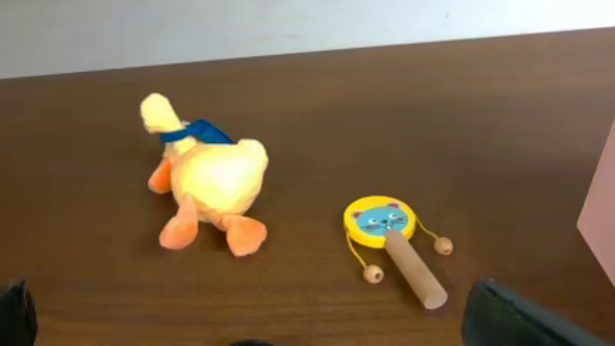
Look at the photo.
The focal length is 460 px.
Which lateral direction increases the gripper's distance from the small wooden rattle drum?
left
Which is it in the photo: is the small wooden rattle drum to the left or to the right of the yellow plush duck?
right
Would 4 inches of travel straight ahead put the fingertips further forward than the yellow plush duck?
no
Does forward motion of 6 inches put the gripper's fingertips on the far side of the point level with the small wooden rattle drum?
no
